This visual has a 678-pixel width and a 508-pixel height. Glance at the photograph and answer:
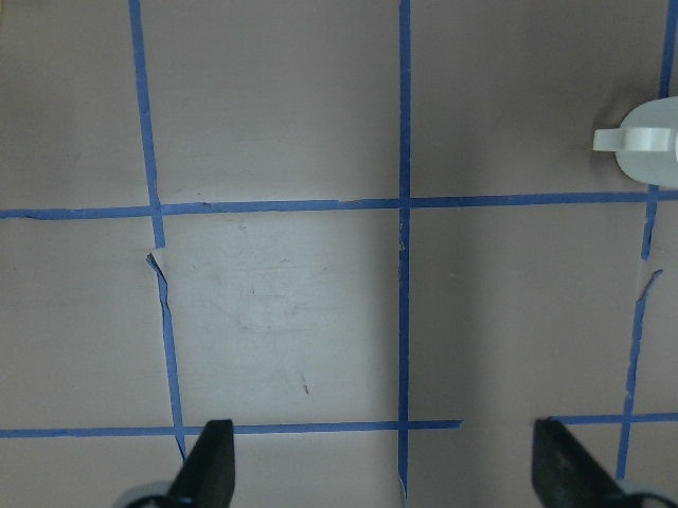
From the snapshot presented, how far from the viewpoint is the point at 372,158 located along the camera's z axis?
46.8 centimetres

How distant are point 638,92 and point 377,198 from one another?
0.261 metres

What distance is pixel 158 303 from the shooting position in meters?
0.499

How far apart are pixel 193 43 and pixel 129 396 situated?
0.362 m

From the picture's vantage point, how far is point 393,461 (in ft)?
1.770

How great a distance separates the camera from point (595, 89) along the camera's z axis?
0.456 m

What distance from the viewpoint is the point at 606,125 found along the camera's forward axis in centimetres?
46.3

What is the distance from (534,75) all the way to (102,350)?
50.5cm

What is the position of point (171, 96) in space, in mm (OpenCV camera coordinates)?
(-158, -148, 456)

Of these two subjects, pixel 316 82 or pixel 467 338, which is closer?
pixel 316 82

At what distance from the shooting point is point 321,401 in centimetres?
52.4

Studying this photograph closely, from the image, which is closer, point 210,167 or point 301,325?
point 210,167

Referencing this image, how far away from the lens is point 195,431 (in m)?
0.531

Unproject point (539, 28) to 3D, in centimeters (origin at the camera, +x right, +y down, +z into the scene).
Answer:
(17.9, -20.7, 44.4)

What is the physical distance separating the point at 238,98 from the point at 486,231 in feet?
0.883

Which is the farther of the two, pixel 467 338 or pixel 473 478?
pixel 473 478

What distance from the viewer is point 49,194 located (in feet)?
1.557
